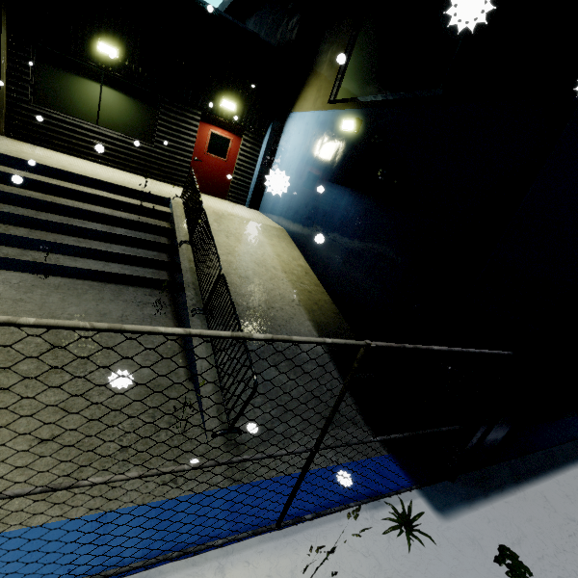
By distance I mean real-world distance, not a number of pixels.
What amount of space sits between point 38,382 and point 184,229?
4.44 m

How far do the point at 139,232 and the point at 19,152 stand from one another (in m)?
3.23

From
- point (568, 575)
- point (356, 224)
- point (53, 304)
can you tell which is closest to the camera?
point (568, 575)

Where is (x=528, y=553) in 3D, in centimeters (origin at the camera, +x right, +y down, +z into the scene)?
(280, 309, 358)

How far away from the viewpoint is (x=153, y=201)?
316 inches

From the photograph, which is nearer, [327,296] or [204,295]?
[204,295]

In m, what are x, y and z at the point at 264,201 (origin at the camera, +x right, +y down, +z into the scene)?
(-0.91, -3.26, 11.59)

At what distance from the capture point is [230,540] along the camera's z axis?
102 inches

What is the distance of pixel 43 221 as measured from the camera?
19.7 ft

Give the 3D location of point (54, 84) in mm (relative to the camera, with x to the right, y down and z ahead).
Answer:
(-6326, -5520, 8356)

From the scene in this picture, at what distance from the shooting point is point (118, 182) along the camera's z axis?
25.5 ft

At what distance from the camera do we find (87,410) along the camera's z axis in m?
3.32

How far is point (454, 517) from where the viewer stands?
369 cm

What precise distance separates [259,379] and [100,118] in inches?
366

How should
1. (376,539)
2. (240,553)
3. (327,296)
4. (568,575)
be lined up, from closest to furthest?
(240,553), (376,539), (568,575), (327,296)

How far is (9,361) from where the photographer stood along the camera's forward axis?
356cm

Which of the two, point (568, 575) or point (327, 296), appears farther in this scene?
point (327, 296)

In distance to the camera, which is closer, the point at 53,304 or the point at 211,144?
the point at 53,304

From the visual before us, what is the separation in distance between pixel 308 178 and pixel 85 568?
29.3 feet

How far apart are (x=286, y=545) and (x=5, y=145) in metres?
9.79

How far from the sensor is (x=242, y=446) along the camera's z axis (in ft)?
11.7

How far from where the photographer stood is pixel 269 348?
5.14 m

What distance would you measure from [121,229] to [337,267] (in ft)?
16.5
